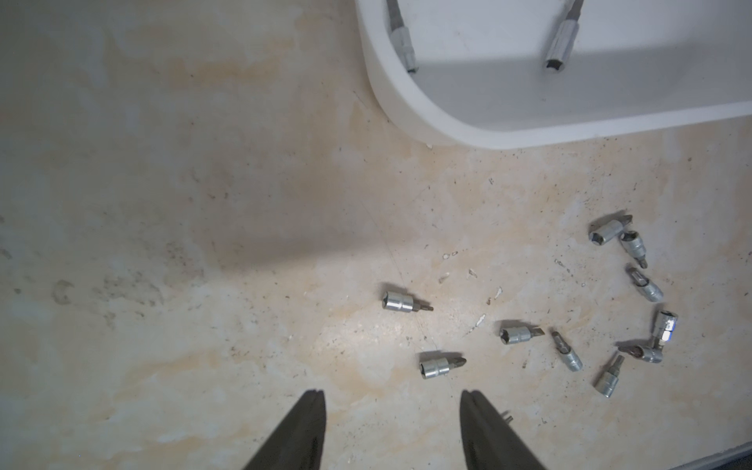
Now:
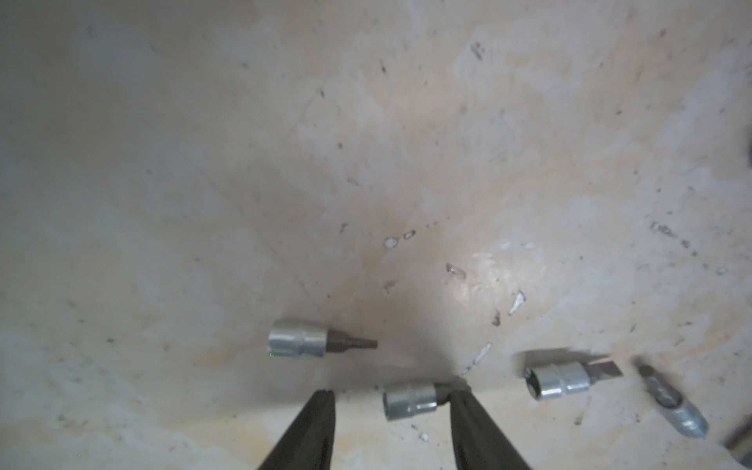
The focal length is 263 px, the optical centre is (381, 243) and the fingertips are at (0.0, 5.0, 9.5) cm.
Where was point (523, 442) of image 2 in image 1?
[496, 378]
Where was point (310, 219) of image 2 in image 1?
[412, 241]
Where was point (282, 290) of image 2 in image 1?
[390, 275]
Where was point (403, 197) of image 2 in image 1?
[454, 235]
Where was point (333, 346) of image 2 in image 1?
[415, 306]
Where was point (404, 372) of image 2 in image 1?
[441, 328]
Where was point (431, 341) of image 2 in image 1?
[457, 311]
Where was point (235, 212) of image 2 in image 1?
[378, 233]
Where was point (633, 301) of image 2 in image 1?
[548, 296]
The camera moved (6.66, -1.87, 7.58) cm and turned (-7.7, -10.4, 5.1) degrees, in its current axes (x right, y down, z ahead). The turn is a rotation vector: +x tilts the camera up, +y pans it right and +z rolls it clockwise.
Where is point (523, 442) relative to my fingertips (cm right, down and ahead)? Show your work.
Match in image 1: (496, 378)
Lens distortion: small
Corrected for the turn = (496, 378) rotated by (7.7, 10.4, -5.1) degrees = (561, 334)
Disparity in y = 334 − 442 = -108 px
Pixels from centre = 334 − 243 = 91 px
Depth = (focal length × move down − pixels from centre × move ahead) / disparity = (263 × (-1.87) − 91 × 7.58) / (-108) = (-491.81 − 689.78) / (-108) = -1181.59 / (-108) = 10.9 cm
Right of the camera ≈ 5.8 cm
Down from the camera ≈ 7.7 cm
From the fingertips = (right, down, depth) − fingertips = (5.8, 7.7, 10.9) − (0.0, 5.0, 9.5) = (5.8, 2.7, 1.4) cm
Is that point where the fingertips would close? no
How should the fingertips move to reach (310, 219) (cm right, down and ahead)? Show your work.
Match in image 1: (412, 241)
Lens distortion: small
Corrected for the turn = (412, 241) rotated by (7.7, 10.4, -5.1) degrees = (461, 199)
Disparity in x = 461 − 310 = 151 px
Pixels from centre = 461 − 381 = 80 px
Depth = (focal length × move right − pixels from centre × move ahead) / disparity = (263 × 6.66 − 80 × 7.58) / 151 = (1751.58 − 606.4) / 151 = 1145.18 / 151 = 7.6 cm
Right of the camera = (x − centre x) × depth / focal length = (310 − 381) × 7.6 / 263 = -2.1 cm
Down from the camera = (y − centre y) × depth / focal length = (219 − 243) × 7.6 / 263 = -0.7 cm
From the fingertips = (right, down, depth) − fingertips = (-2.1, -0.7, 7.6) − (0.0, 5.0, 9.5) = (-2.1, -5.7, -1.9) cm
Is that point where the fingertips would close? no
